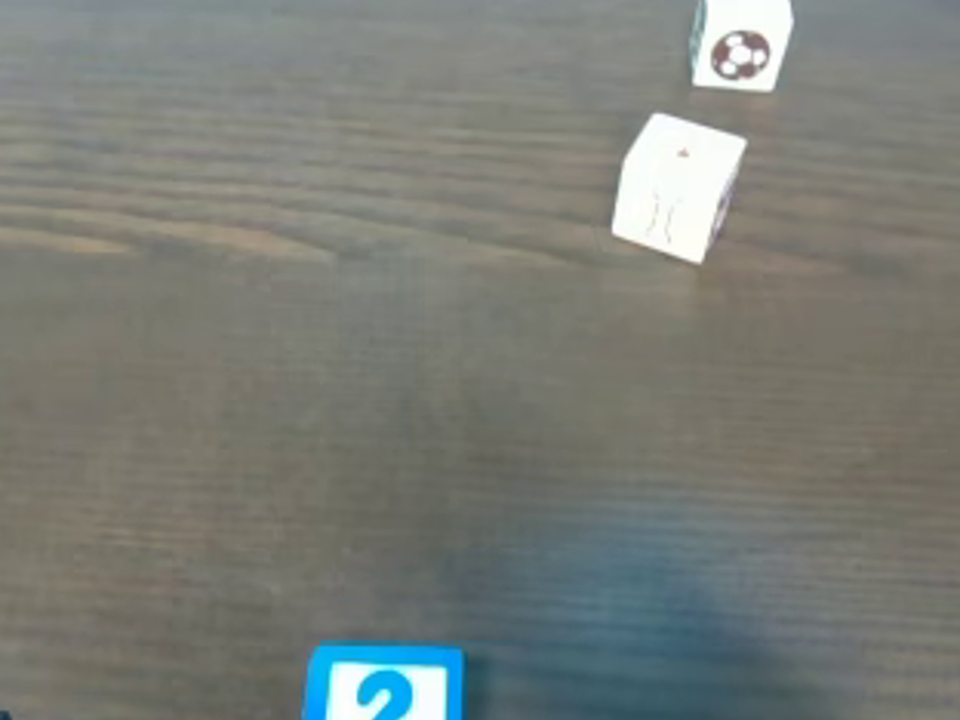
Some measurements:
<question>camera frame: the location of the cube at (684, 161) relative to the block at (383, 687), as left/right, up/down, forward/back distances? Use inches.</question>
<answer>right by 3.1, up by 5.0, forward by 4.2</answer>
<question>Is the cube at (684, 161) narrow enough to fit in the gripper, which opens to 0.63 inches?</question>
<answer>No</answer>
